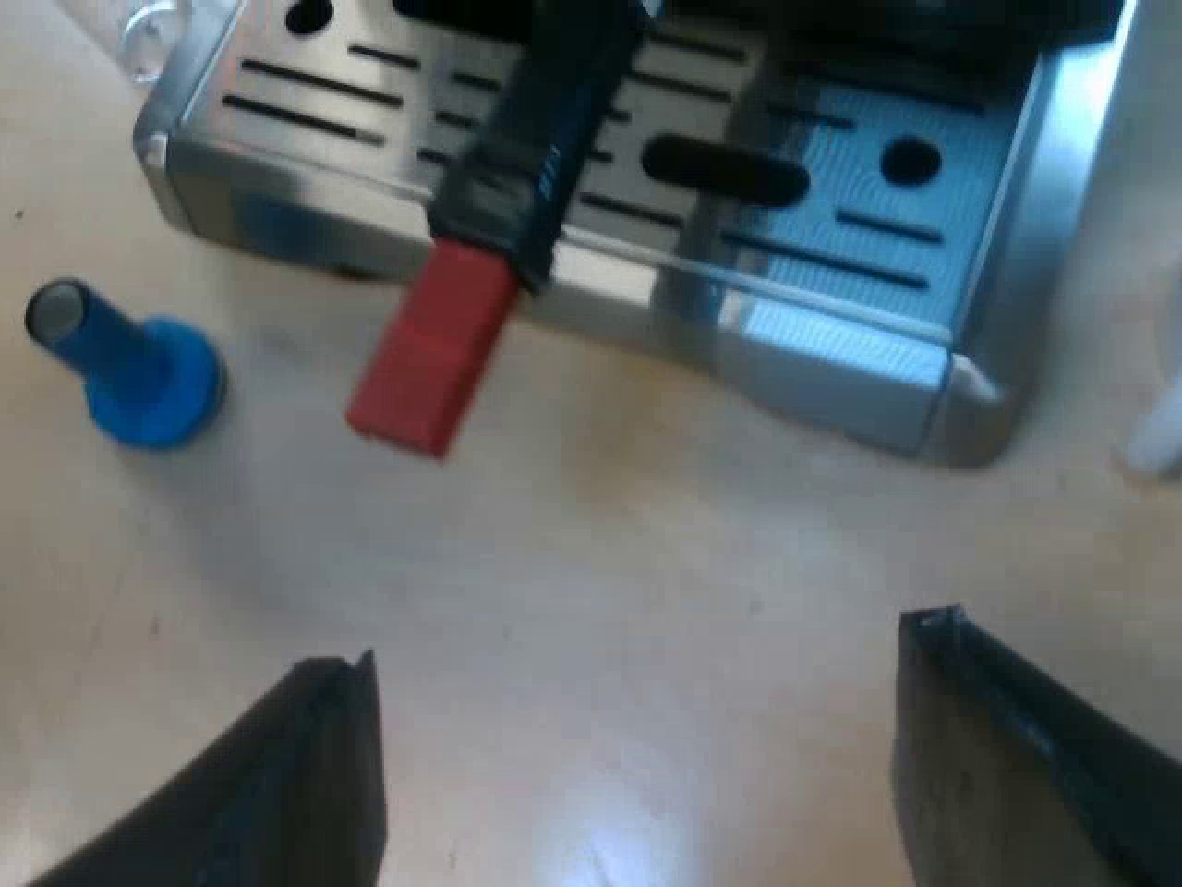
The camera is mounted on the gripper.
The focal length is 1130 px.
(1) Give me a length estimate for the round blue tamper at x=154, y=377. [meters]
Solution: 0.071 m.
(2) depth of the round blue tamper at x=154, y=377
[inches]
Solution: 16.2 in.
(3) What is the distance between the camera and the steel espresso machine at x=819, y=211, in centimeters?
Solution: 36.0 cm.
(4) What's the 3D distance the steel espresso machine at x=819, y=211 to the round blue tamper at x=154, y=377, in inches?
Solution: 9.6 in.
